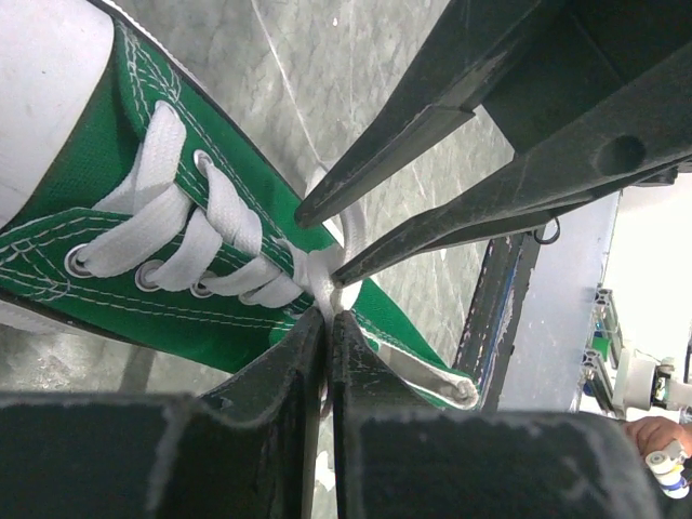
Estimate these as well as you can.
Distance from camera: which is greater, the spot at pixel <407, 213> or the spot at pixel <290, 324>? The spot at pixel <407, 213>
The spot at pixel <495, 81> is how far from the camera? 12.7 cm
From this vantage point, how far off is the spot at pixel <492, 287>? 43.4 cm
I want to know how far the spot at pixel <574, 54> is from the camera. 12.1 cm
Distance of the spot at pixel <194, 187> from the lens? 13.0 cm
